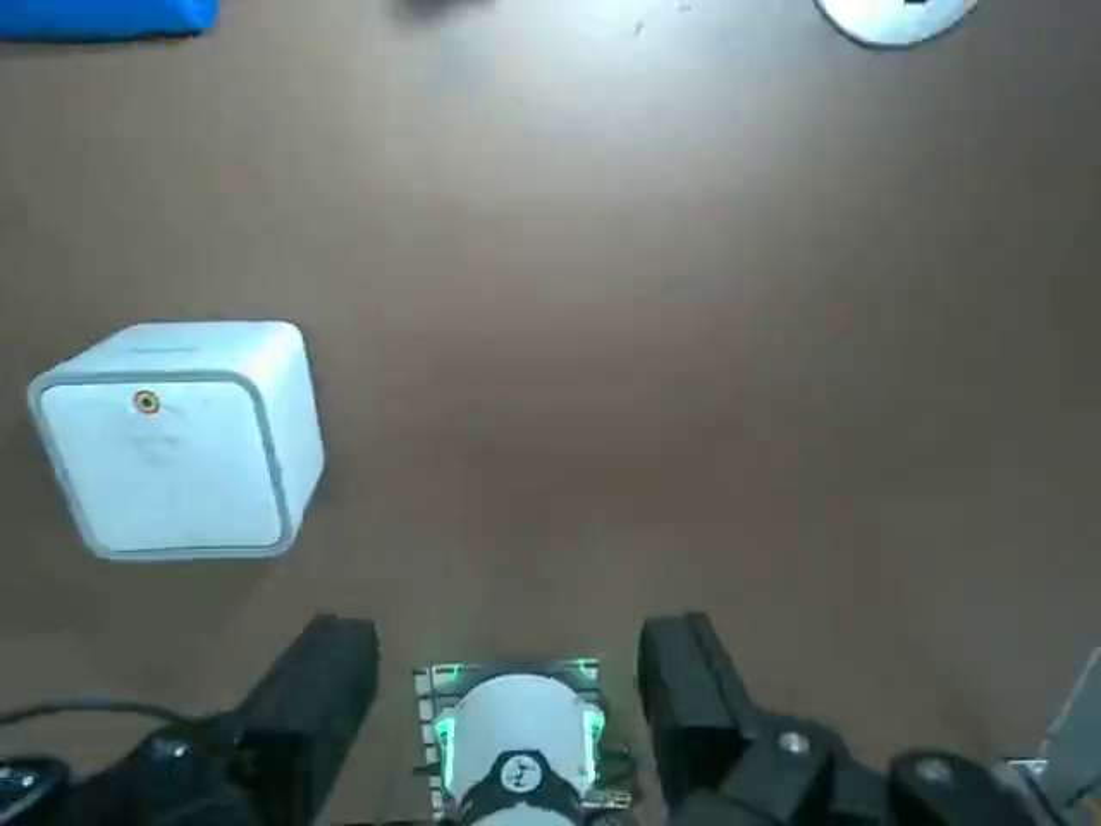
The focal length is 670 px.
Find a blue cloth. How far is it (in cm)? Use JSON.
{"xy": [97, 26], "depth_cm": 41.2}
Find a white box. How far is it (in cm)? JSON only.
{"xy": [181, 434], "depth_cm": 43.6}
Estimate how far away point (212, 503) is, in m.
0.463
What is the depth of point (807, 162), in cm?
49.5
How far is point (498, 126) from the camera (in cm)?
47.1
